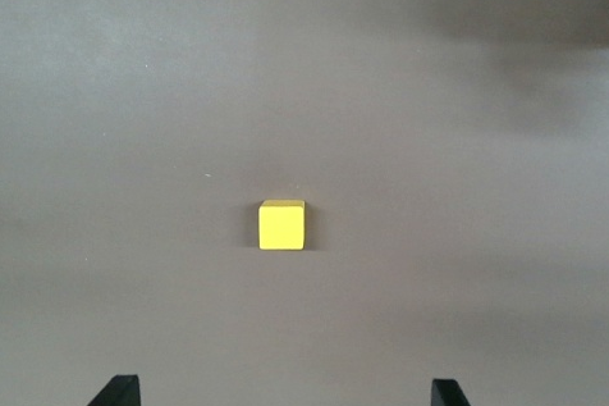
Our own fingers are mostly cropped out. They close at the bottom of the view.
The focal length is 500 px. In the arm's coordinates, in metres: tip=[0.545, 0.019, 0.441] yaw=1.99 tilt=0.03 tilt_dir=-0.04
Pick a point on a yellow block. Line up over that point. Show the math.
Yellow block: at (282, 215)
Spot straight below the gripper: (315, 206)
Offset right in the image ≈ -0.037 m
Offset up in the image ≈ -0.002 m
Image right, in the arm's axes = (cos(yaw), sin(yaw)) = (cos(1.99), sin(1.99)) = (-0.407, 0.913)
Image up, in the arm's axes = (-sin(yaw), cos(yaw)) = (-0.913, -0.407)
Move = offset right × image right + offset up × image up = -0.037 × (-0.407, 0.913) + (-0.002) × (-0.913, -0.407) = (0.017, -0.033) m
Goal = tip + move = (0.545, 0.019) + (0.017, -0.033) = (0.562, -0.014) m
Length of the move = √(0.017² + (-0.033)²) = 0.037 m
Lined up to begin with (within 0.02 m)? 0.037 ≥ 0.02, so no
